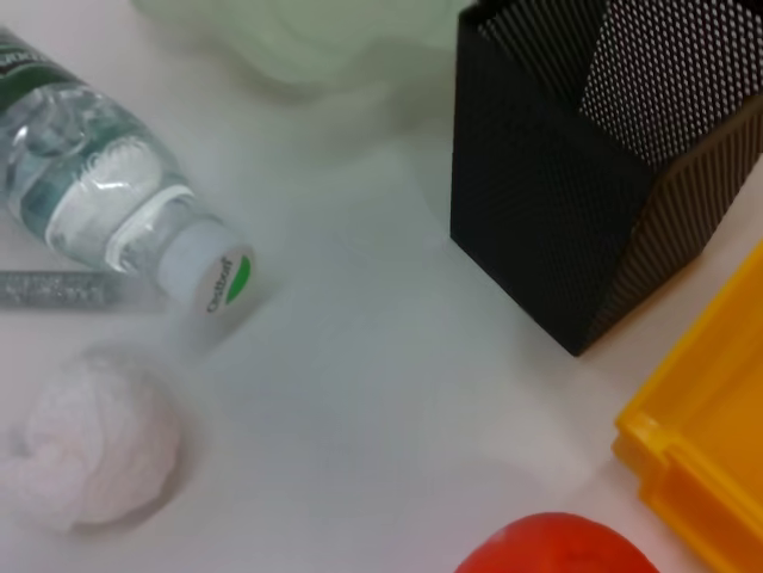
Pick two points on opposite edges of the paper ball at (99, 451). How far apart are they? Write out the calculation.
Physical span ~ 4.8 cm
Endpoints: (33, 407), (160, 492)
Span in pixels = sqrt((160 - 33)**2 + (492 - 407)**2) = 153 px
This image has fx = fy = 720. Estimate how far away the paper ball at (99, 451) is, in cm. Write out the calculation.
Depth = focal length * physical span / span in pixels = 720 * 4.8 / 153 = 22.6 cm
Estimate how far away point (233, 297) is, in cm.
26.3
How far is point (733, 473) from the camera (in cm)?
24.2
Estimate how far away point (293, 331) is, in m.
0.278
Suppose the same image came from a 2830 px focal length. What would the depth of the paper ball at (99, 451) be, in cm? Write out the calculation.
Depth = focal length * physical span / span in pixels = 2830 * 4.8 / 153 = 88.8 cm
